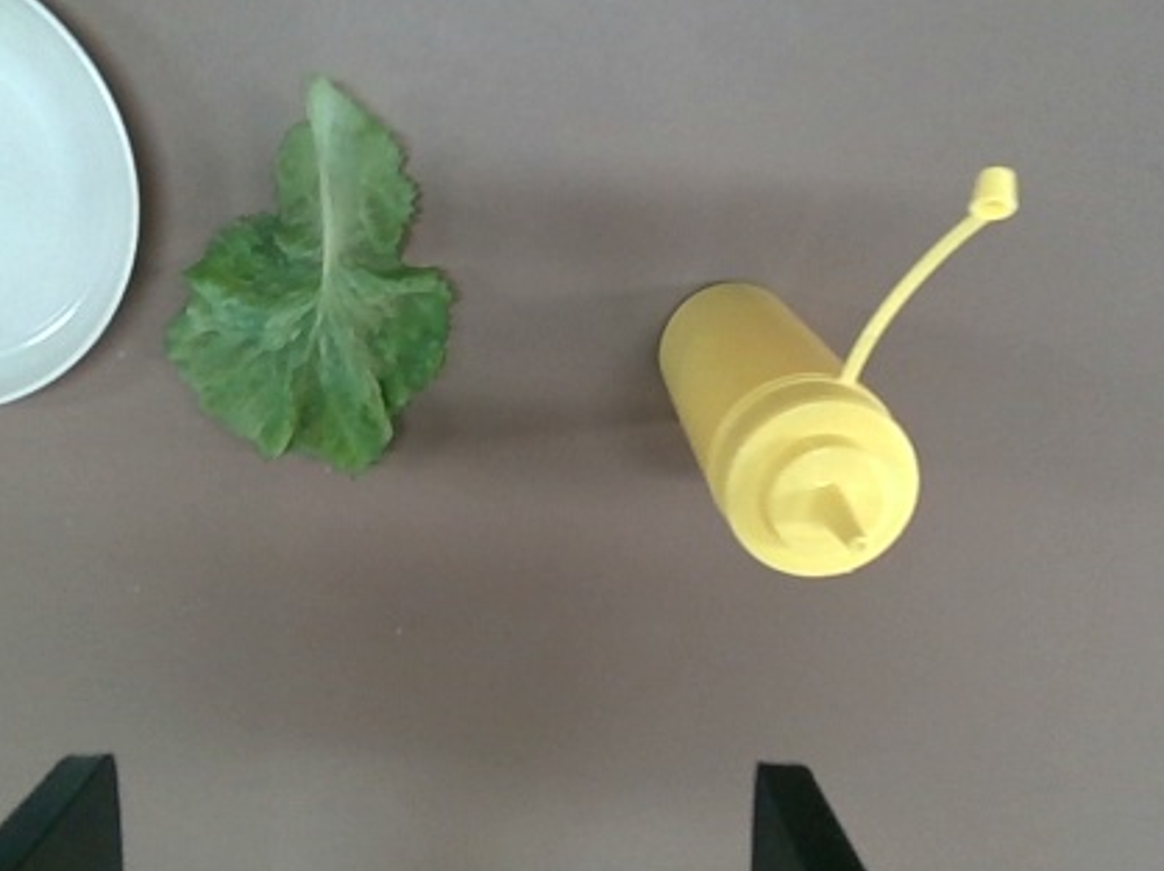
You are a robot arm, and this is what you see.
If a tool sweeps the yellow squeeze bottle at (811, 474) leftward in the camera image, does the yellow squeeze bottle at (811, 474) get closer to the leaf at (310, 335)?

yes

Someone told to hand over the left one of the yellow squeeze bottle at (811, 474) and the leaf at (310, 335), as seen in this photo, gives the yellow squeeze bottle at (811, 474). Was that wrong?

yes

